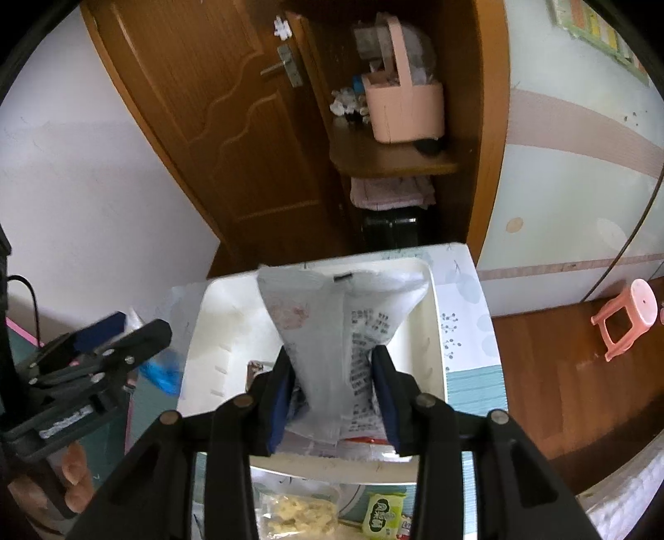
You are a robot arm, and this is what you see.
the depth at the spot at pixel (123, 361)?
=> 9.7 cm
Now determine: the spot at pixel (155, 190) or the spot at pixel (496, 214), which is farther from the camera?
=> the spot at pixel (155, 190)
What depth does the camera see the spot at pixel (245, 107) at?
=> 83.0 cm
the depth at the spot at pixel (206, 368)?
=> 31.9 cm
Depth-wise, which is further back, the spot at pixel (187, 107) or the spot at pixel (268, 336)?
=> the spot at pixel (187, 107)
